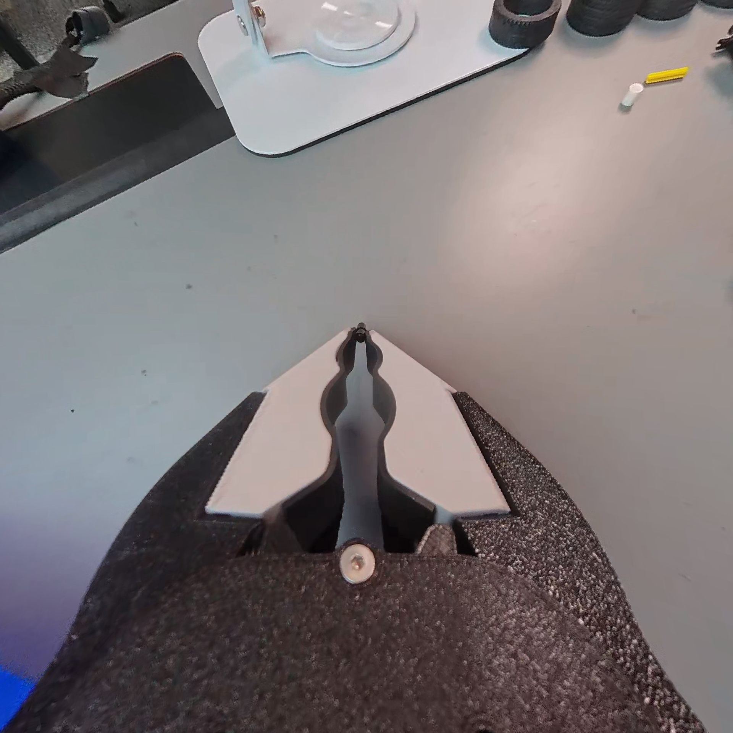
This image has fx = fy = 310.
The point at x=259, y=32 appears at a camera distance of 8 inches.
Straight-line distance, the point at x=241, y=409 to the point at x=669, y=190: 10 inches.
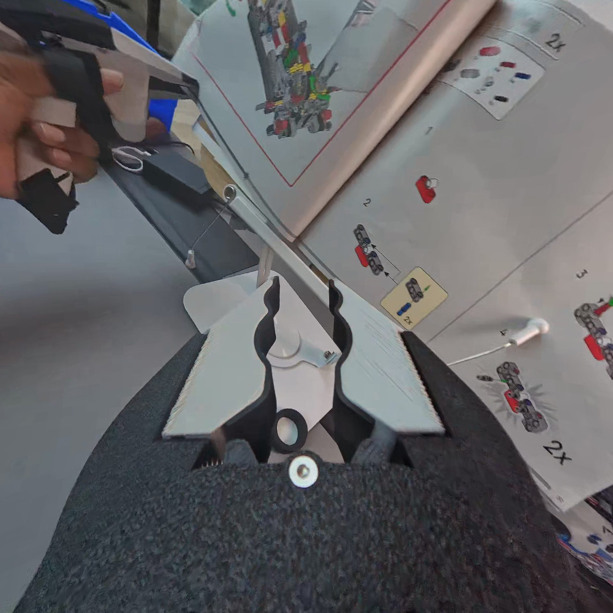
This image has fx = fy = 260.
The grey table at x=83, y=331 appears at a camera distance of 10 inches.
Straight-line distance, the grey table at x=83, y=331 to the black tyre at x=301, y=429: 9 inches.
